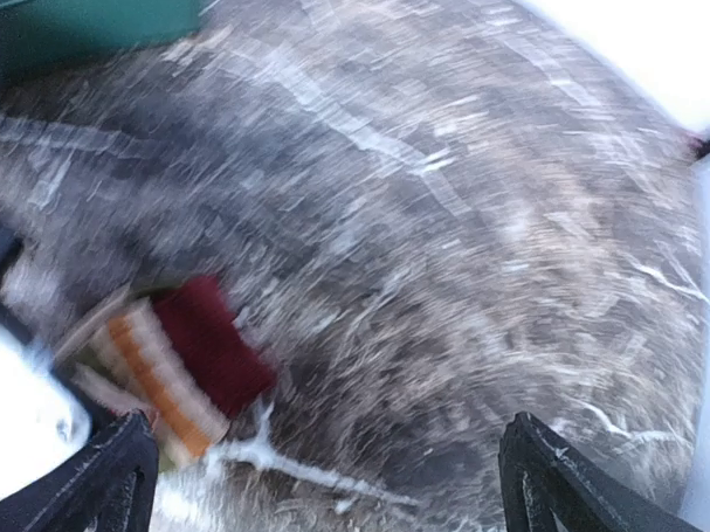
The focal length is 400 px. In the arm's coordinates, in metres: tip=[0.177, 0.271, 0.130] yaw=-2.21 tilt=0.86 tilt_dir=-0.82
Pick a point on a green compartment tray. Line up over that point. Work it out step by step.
Green compartment tray: at (53, 20)
Going straight down, the gripper lands at: (282, 434)
Error right in the image ~ -0.185 m
Error up in the image ~ 0.242 m
Image right, in the arm's axes = (cos(yaw), sin(yaw)) = (cos(-2.21), sin(-2.21)) = (-0.597, -0.803)
Image up, in the arm's axes = (-sin(yaw), cos(yaw)) = (0.803, -0.597)
Move = error right * image right + error up * image up = -0.185 * (-0.597, -0.803) + 0.242 * (0.803, -0.597) = (0.305, 0.004) m
New position = tip + move = (0.177, 0.271) + (0.305, 0.004) = (0.482, 0.275) m
Distance to move = sqrt(0.305**2 + 0.004**2) = 0.305 m
Lined up before moving (within 0.02 m)? 0.305 >= 0.02, so no
